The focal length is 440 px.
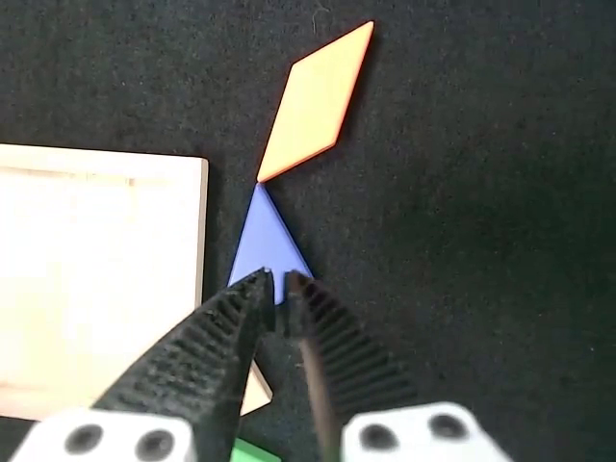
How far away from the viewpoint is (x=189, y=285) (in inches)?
7.97

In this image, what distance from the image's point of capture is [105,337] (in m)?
0.210

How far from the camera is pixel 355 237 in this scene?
0.195 metres

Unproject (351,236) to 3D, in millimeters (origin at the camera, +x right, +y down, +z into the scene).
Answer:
(22, 5, 195)

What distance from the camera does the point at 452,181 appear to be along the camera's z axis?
0.619 ft

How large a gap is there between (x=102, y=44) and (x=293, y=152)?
0.101m

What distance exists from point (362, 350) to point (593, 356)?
14.9 cm

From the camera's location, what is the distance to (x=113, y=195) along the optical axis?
0.663 ft

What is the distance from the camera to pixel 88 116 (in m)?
0.203

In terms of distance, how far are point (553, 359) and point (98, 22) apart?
0.252 metres

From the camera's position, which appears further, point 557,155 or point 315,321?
point 557,155

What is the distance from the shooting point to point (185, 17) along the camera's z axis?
0.195m

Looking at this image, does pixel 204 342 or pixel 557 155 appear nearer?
pixel 204 342

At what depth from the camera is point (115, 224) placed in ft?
0.671

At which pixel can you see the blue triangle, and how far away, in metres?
(265, 242), 0.193 metres

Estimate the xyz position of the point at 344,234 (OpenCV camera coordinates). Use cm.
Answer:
(1.8, 0.5, 19.5)

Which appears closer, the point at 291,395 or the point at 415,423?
the point at 415,423

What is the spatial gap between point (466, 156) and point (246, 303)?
0.399ft
